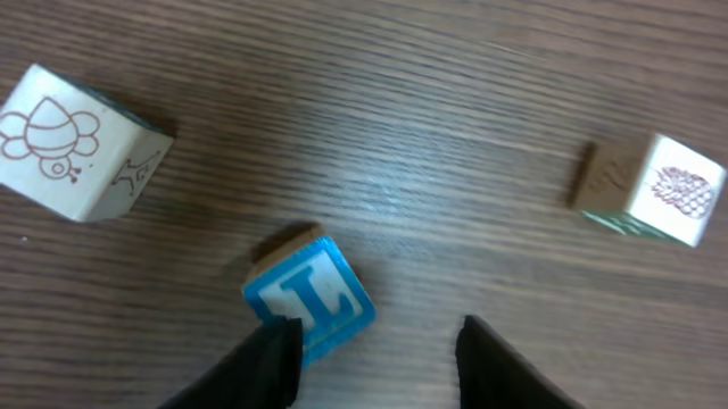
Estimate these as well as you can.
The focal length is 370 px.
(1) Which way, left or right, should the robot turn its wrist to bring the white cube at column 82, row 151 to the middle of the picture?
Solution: left
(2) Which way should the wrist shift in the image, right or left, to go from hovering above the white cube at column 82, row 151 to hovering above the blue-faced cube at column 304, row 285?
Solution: right
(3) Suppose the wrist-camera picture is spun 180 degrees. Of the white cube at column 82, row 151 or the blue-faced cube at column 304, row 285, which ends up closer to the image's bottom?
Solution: the white cube
